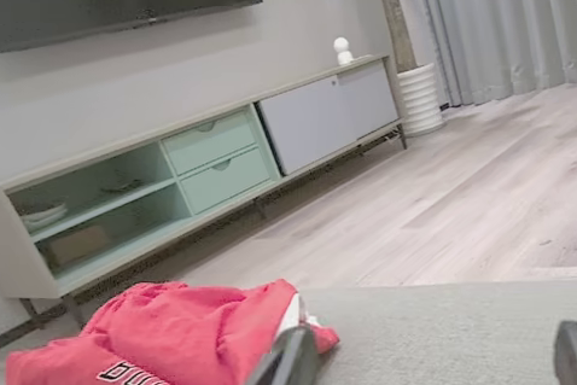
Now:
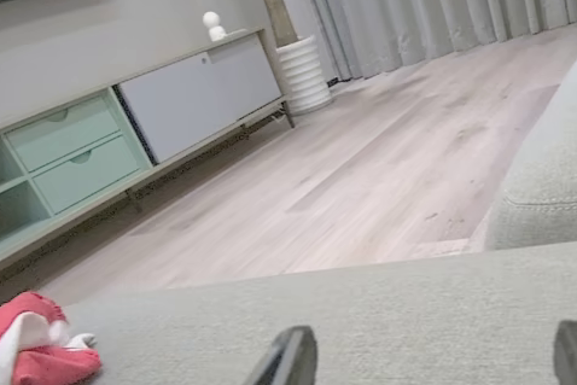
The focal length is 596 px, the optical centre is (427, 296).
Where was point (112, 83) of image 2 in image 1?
[253, 100]
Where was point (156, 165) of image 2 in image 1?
[283, 177]
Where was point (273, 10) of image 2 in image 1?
[397, 38]
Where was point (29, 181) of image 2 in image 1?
[177, 183]
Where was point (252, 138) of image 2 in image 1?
[366, 156]
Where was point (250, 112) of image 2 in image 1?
[369, 133]
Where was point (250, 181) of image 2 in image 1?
[366, 197]
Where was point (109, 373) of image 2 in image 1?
[346, 348]
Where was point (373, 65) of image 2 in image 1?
[485, 93]
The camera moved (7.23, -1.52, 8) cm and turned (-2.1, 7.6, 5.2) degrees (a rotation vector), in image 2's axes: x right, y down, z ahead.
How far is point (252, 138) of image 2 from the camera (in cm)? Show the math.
In image 1: (366, 156)
Lens distortion: small
With the camera's turn undone = (366, 156) rotated by (2.1, -7.6, -5.2) degrees = (270, 139)
Disparity in x = 270 - 252 = 18 px
Pixels from centre = 270 - 427 = -157 px
Depth = (focal length * move right - pixels from centre * move ahead) / disparity = (596 * 7.23 - (-157) * 8) / 18 = (4309.08 - (-1256)) / 18 = 5565.08 / 18 = 309.2 cm
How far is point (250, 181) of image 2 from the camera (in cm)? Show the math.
In image 1: (366, 197)
Lens distortion: small
With the camera's turn undone = (366, 197) rotated by (2.1, -7.6, -5.2) degrees = (274, 182)
Disparity in x = 274 - 250 = 24 px
Pixels from centre = 274 - 427 = -153 px
Depth = (focal length * move right - pixels from centre * move ahead) / disparity = (596 * 7.23 - (-153) * 8) / 24 = (4309.08 - (-1224)) / 24 = 5533.08 / 24 = 230.5 cm
